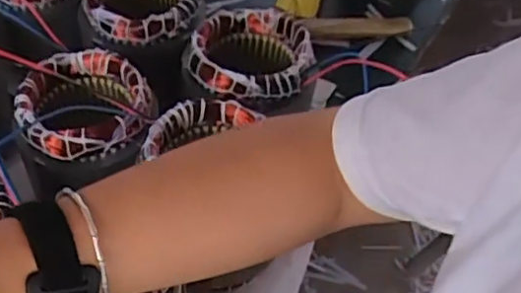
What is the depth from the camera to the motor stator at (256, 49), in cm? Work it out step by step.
Opposite edges: (183, 59), (314, 59)
True span across the line of sight ≈ 15.2 cm
Apparent span = 314 - 183 = 131 px
Focal length ≈ 640 px
Depth = focal length × true span / apparent span = 640 × 15.2 / 131 = 74.3 cm
